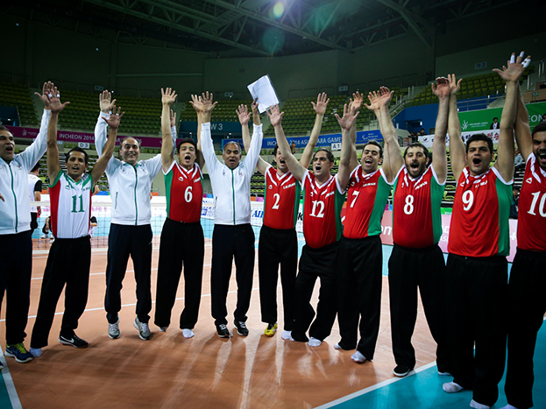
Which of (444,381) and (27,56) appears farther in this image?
(27,56)

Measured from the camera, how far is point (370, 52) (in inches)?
1218

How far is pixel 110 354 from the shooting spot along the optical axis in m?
4.35

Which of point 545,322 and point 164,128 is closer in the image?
point 164,128

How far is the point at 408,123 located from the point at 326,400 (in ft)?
84.5

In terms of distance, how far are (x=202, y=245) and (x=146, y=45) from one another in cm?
3286

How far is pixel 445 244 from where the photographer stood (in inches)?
461

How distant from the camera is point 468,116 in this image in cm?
1907

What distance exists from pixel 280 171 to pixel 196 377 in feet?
9.08

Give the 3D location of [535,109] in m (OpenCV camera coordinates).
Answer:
(11.33, -4.13, 17.08)

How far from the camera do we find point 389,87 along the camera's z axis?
29965 millimetres

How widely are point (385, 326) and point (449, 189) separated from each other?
14.8m

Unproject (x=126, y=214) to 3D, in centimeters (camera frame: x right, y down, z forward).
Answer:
(-187, 12, 487)

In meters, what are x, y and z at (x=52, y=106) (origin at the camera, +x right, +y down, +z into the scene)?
(-2.56, -1.14, 4.39)

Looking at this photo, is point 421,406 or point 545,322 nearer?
point 421,406

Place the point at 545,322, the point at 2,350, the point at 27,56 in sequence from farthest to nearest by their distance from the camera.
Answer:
the point at 27,56, the point at 545,322, the point at 2,350

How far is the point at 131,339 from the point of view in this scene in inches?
191

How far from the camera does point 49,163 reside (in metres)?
4.35

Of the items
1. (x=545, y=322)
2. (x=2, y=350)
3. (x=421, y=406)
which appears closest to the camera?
(x=421, y=406)

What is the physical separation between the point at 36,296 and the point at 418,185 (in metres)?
6.31

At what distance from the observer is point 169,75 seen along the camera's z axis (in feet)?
110

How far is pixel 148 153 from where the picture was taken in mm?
29914

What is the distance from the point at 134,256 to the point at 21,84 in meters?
30.9
